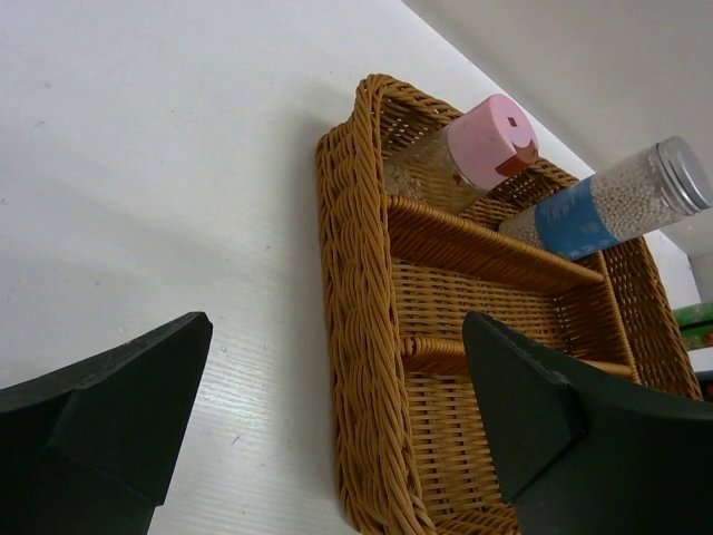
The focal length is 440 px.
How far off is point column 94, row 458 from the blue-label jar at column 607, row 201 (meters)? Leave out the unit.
0.353
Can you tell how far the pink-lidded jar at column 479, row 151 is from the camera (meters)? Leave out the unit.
0.247
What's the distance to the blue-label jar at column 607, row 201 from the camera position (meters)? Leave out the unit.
0.322
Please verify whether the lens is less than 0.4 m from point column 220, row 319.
yes
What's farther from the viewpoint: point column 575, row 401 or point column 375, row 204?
point column 375, row 204
